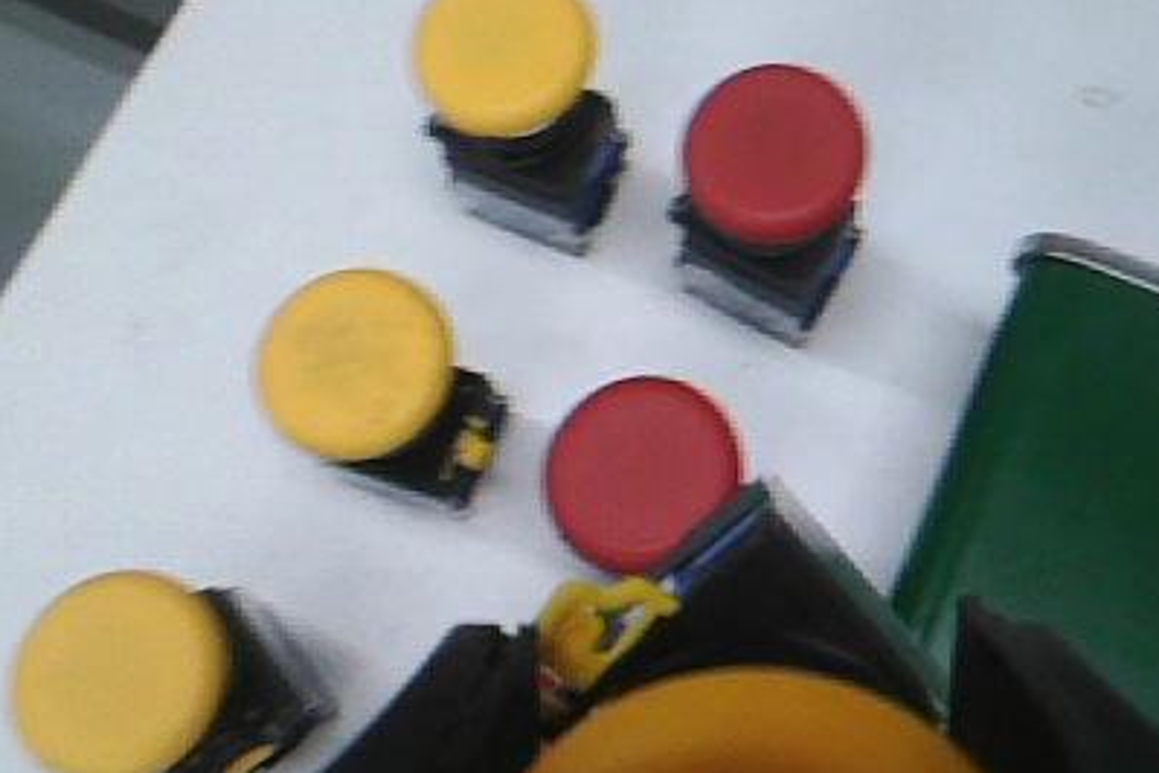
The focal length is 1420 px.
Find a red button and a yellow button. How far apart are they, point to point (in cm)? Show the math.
Red button: at (774, 138), depth: about 28.7 cm
Yellow button: at (509, 33), depth: about 29.3 cm
Offset in the image plane: about 5.9 cm
Depth offset = 29.3 - 28.7 = 0.6 cm
Total distance = sqrt(offset in the image plane^2 + depth offset^2) = sqrt(5.9^2 + 0.6^2) = 5.9 cm
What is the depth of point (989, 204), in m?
0.364
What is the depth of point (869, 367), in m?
0.352
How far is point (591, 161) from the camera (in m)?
0.331
